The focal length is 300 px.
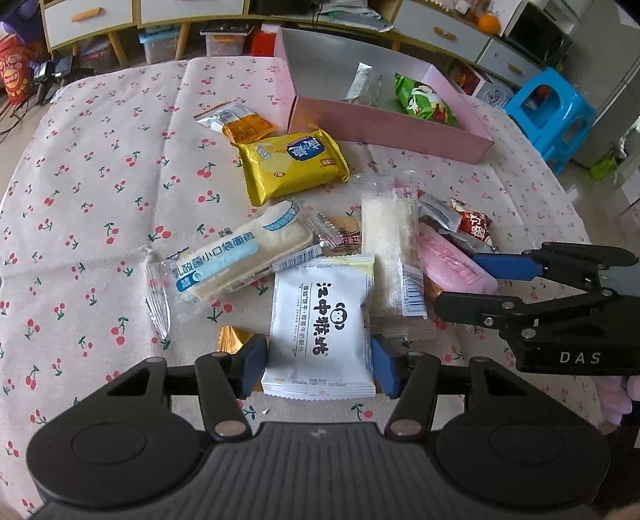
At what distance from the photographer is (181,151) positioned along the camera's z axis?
0.226m

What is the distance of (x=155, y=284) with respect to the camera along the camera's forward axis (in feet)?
0.564

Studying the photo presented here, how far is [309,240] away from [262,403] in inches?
4.14

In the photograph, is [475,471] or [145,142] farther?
[145,142]

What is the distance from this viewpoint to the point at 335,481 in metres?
0.044

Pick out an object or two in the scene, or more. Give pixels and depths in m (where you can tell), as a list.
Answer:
- pink box [383,119]: 0.254 m
- green packet [423,100]: 0.290 m
- white snack packet [320,320]: 0.153 m
- bread packet [239,256]: 0.174 m
- cherry-print tablecloth [100,180]: 0.197 m
- blue stool [556,112]

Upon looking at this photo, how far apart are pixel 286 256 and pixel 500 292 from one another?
0.671ft

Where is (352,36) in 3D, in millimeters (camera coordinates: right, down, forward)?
(134, -890, 857)

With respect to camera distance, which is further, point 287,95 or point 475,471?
point 287,95

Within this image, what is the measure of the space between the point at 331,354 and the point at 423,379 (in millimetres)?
69

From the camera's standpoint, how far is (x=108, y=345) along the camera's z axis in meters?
0.150

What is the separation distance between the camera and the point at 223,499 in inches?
1.49

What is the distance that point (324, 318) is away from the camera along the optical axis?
0.154 metres

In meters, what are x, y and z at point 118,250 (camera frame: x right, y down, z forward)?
(-0.141, -0.016, 0.178)

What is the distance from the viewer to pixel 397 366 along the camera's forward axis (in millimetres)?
99

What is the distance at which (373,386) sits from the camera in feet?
0.448

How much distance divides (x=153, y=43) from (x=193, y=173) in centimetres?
102.2

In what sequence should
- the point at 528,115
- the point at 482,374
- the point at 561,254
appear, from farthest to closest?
the point at 528,115 > the point at 561,254 > the point at 482,374
